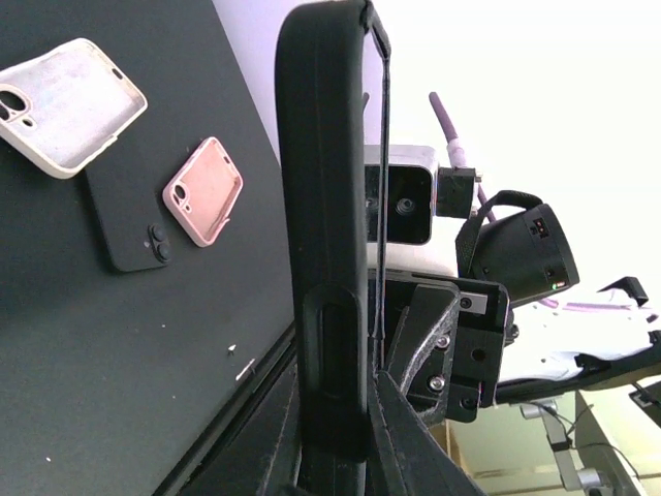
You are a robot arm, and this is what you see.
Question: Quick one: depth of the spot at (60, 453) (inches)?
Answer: Around 9.6 inches.

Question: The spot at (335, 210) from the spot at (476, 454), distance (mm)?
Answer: Around 3213 millimeters.

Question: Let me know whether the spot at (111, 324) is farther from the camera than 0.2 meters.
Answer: Yes.

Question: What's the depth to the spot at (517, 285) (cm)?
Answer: Around 25.5 centimeters.

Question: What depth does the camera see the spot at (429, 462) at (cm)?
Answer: Around 5.5 centimeters.

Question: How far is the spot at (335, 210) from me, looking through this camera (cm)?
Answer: Around 6.4 centimeters.

